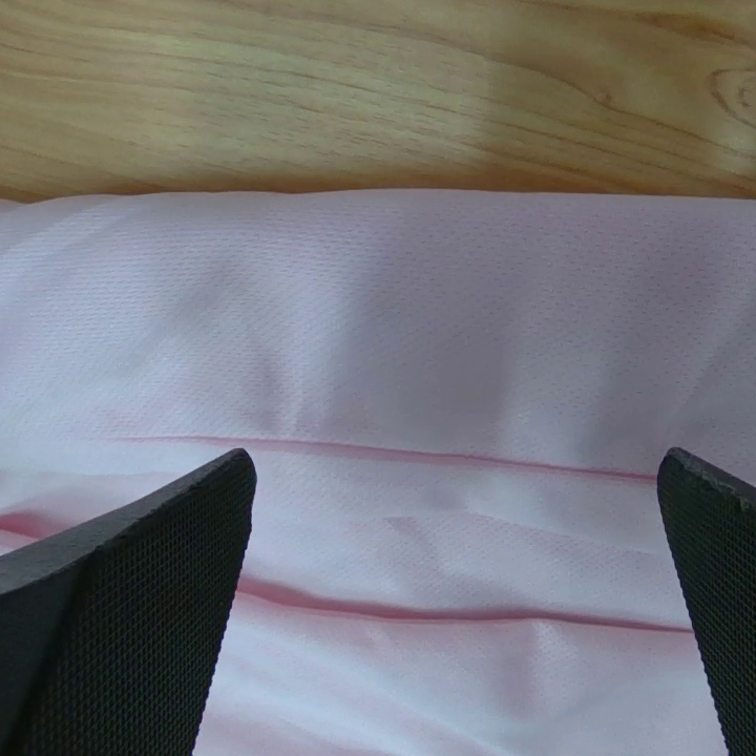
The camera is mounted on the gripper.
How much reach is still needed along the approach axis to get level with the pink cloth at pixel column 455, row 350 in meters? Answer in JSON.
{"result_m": 0.025}
